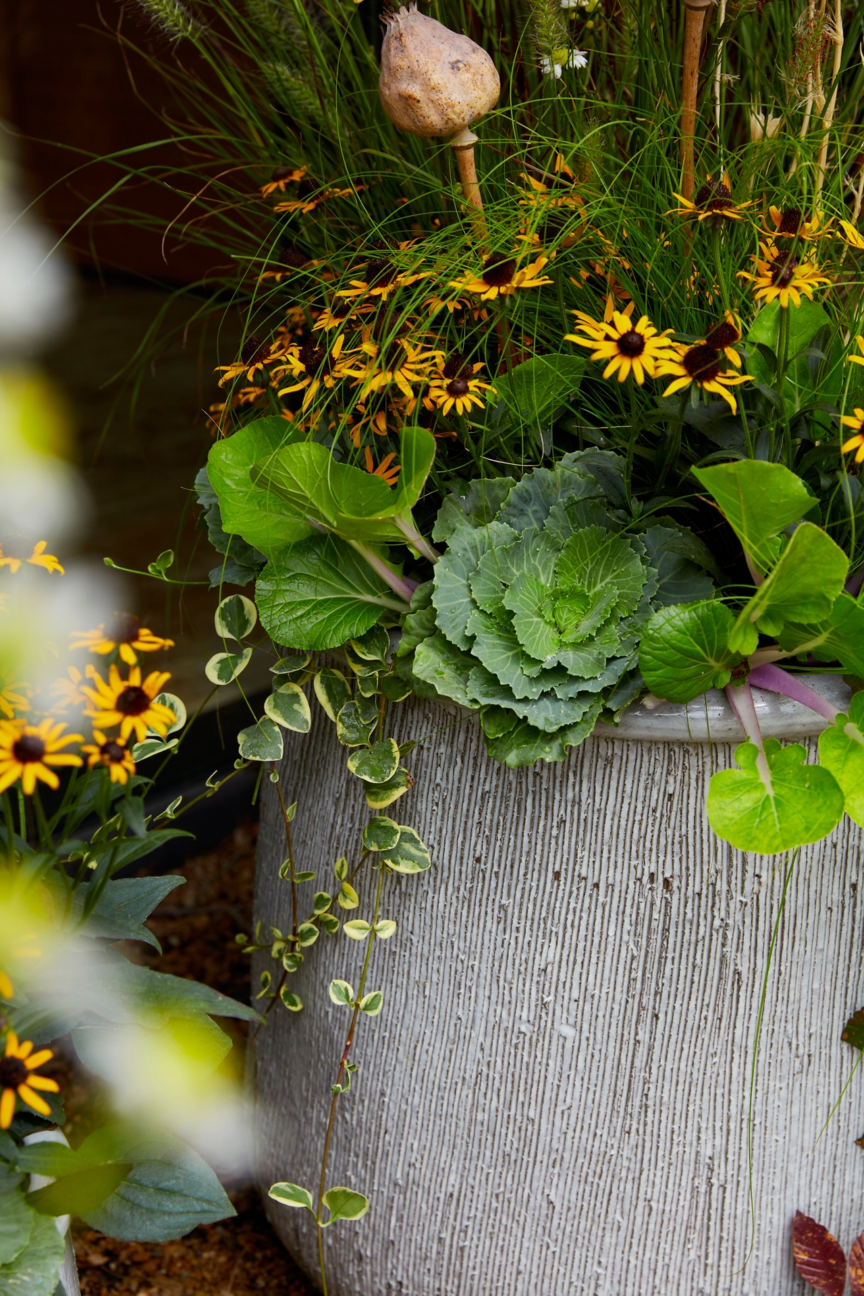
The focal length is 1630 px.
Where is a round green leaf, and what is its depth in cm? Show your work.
Pixel: (773, 800)
Opposite edges: (706, 803), (842, 796)
Apparent span = √((842 - 706)² + (803 - 796)²) = 136 px
True span ≈ 8.0 cm
Depth = focal length · true span / apparent span = 1630 · 8.0 / 136 = 95.9 cm
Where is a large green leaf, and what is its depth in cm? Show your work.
Pixel: (136, 993)
Opposite edges: (43, 983), (253, 1008)
Apparent span = √((253 - 43)² + (1008 - 983)²) = 211 px
True span ≈ 12.4 cm
Depth = focal length · true span / apparent span = 1630 · 12.4 / 211 = 95.8 cm
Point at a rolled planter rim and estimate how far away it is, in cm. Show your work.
Pixel: (713, 714)
Opposite edges: (420, 699), (845, 710)
Apparent span = √((845 - 420)² + (710 - 699)²) = 425 px
True span ≈ 26.2 cm
Depth = focal length · true span / apparent span = 1630 · 26.2 / 425 = 100.5 cm
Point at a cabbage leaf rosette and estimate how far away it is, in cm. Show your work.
Pixel: (544, 603)
Opposite edges: (471, 706), (622, 460)
Apparent span = √((622 - 471)² + (706 - 460)²) = 289 px
True span ≈ 18.5 cm
Depth = focal length · true span / apparent span = 1630 · 18.5 / 289 = 104.3 cm
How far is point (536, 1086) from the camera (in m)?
1.101
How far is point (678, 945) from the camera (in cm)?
105.8
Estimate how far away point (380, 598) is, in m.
1.093
